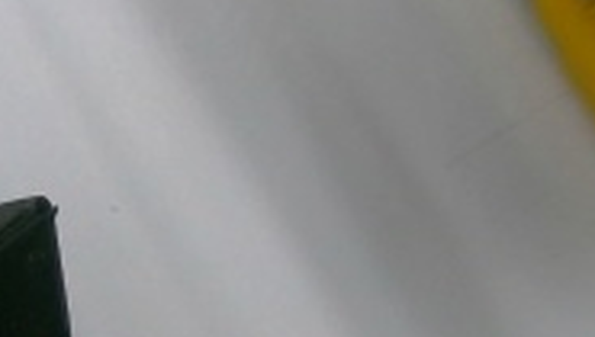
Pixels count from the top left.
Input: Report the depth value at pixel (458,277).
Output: 30.2 cm or so.
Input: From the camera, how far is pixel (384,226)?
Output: Estimated at 30.6 cm.
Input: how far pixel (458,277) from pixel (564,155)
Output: About 7.3 cm.
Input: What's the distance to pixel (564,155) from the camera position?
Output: It's roughly 30.7 cm from the lens.
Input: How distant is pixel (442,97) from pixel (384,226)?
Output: I'd say 6.4 cm.
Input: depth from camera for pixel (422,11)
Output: It's roughly 31.8 cm from the lens.
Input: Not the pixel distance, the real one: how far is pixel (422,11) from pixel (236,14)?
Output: ~8.4 cm
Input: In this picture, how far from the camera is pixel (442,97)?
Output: Around 31.2 cm.
